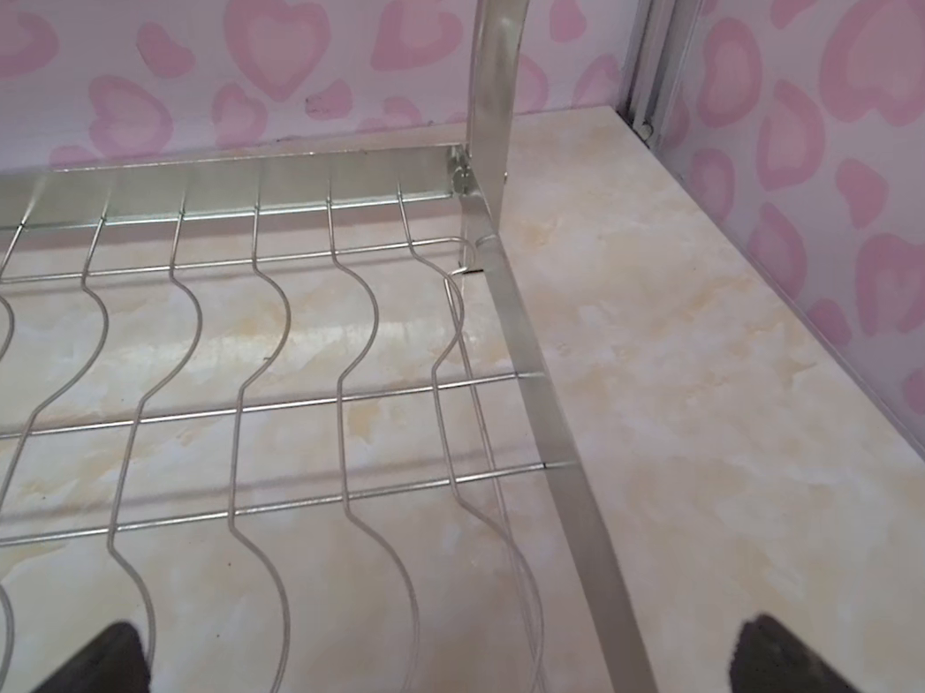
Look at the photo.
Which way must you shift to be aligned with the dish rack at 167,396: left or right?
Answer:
Left.
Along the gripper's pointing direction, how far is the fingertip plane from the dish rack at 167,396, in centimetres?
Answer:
17.3 centimetres.
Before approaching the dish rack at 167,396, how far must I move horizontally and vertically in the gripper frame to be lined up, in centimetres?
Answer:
12.9 centimetres to the left / 7.0 centimetres down.
